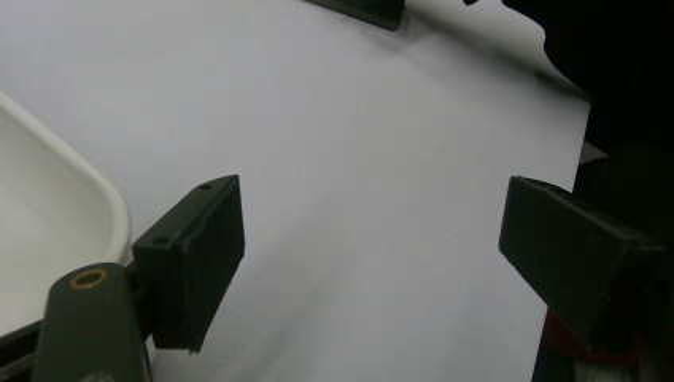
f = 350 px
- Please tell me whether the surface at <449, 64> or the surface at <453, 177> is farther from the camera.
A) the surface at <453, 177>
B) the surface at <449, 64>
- B
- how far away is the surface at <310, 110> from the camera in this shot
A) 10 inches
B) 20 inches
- A
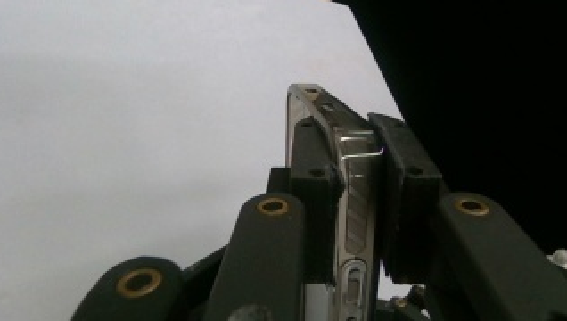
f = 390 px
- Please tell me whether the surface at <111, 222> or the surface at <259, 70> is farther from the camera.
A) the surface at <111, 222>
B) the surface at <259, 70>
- B
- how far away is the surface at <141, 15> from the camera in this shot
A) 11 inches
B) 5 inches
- A
